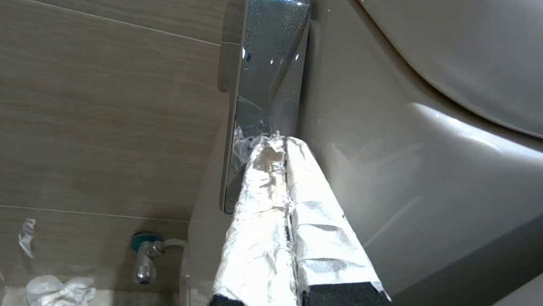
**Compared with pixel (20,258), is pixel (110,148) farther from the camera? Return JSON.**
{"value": false}

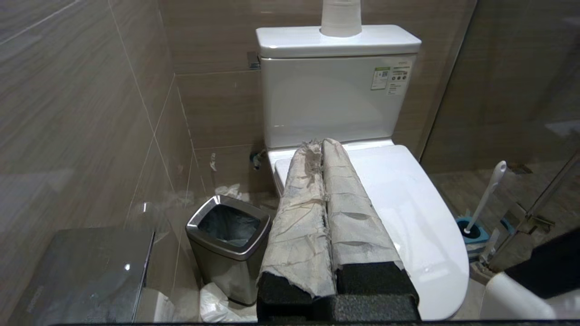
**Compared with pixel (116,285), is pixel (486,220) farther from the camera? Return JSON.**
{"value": true}

